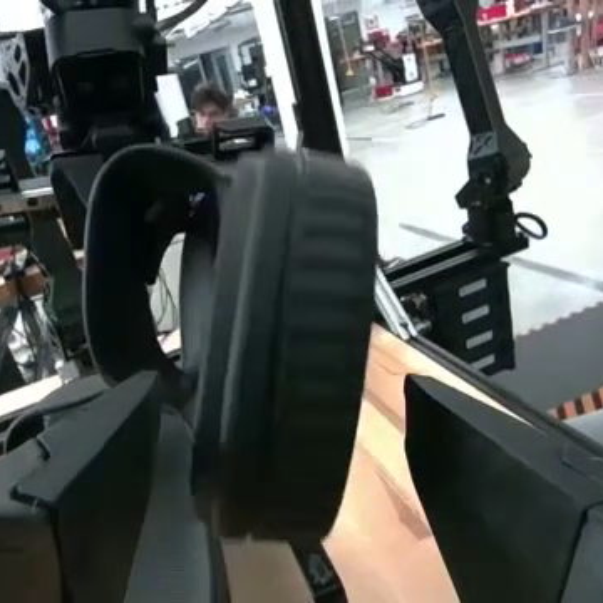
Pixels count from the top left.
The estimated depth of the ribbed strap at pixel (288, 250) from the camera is 3.9 in.
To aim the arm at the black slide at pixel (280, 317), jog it 0.1 in to the left and 0.8 in up.
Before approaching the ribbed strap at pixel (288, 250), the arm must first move 0.1 in to the left and 1.2 in up.
